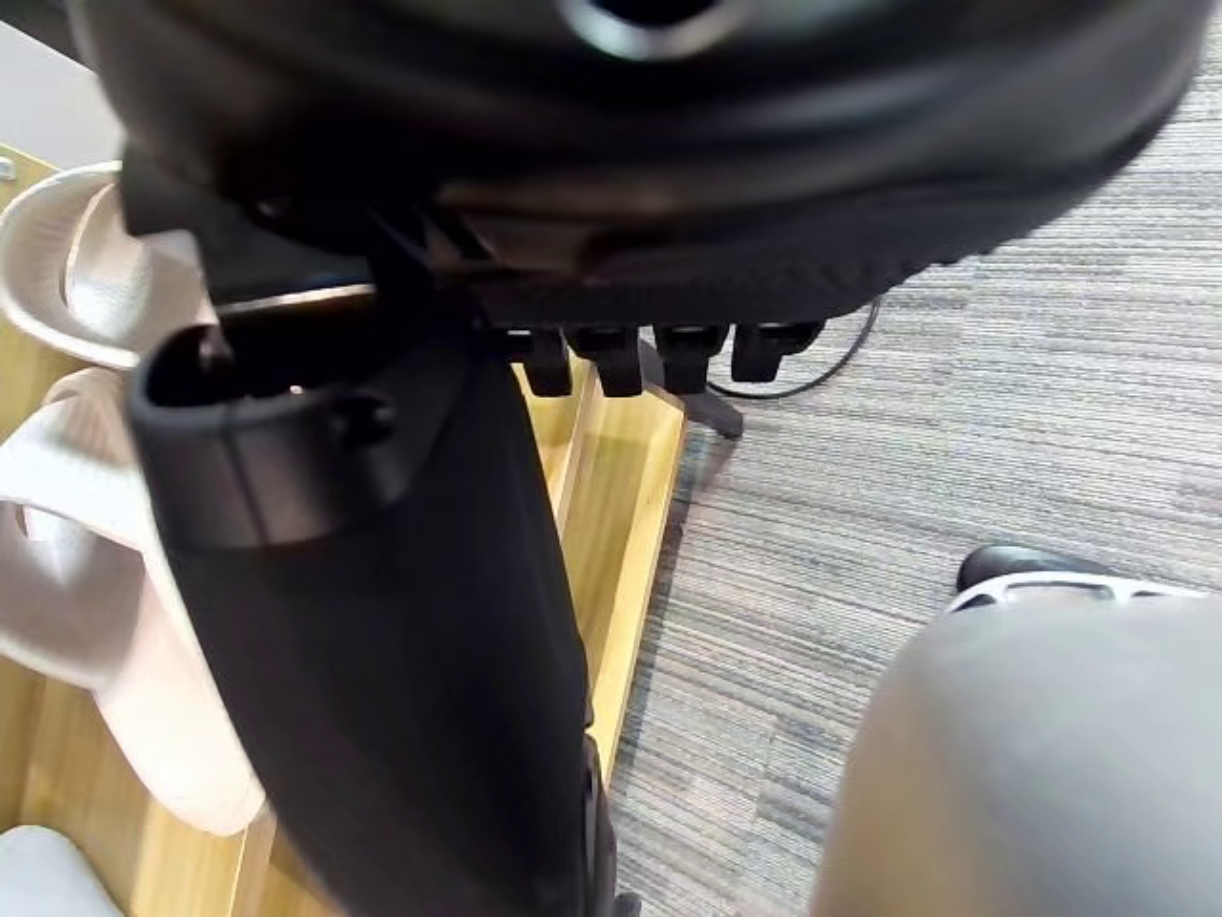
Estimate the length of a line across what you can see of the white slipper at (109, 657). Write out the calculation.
True size ≈ 16.7 cm
Edge pixels: (29, 421), (158, 799)
Apparent size = √((158 − 29)² + (799 − 421)²) = 399 px
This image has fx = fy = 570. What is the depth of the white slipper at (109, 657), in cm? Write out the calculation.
Depth = focal length × true size ÷ apparent size = 570 × 16.7 ÷ 399 = 23.9 cm
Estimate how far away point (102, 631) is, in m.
0.231
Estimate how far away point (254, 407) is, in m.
0.044
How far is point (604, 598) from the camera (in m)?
0.531
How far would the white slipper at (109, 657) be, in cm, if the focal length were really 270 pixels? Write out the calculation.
Depth = focal length × true size ÷ apparent size = 270 × 16.7 ÷ 399 = 11.3 cm
